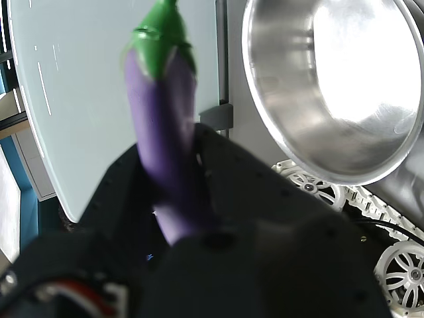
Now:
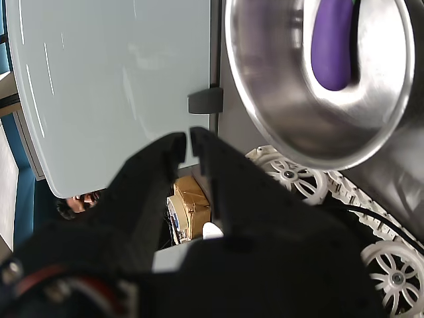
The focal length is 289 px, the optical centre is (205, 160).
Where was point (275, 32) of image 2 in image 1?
[290, 53]
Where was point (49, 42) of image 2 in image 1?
[57, 68]
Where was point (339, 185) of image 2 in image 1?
[355, 193]
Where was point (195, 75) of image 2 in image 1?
[205, 93]
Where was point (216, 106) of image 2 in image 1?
[226, 122]
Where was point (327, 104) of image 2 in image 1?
[341, 119]
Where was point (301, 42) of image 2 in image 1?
[314, 63]
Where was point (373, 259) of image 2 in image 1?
[393, 259]
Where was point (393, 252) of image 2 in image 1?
[410, 251]
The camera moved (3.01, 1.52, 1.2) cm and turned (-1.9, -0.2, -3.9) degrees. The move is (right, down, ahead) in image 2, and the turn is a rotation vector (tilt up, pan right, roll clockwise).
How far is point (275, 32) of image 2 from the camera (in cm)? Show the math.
In image 1: (290, 53)
Lens distortion: too large to triangulate
Depth by eye ≈ 29.3 cm
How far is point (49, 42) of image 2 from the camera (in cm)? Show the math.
In image 1: (57, 68)
Lens distortion: too large to triangulate
Depth by eye ≈ 37.7 cm
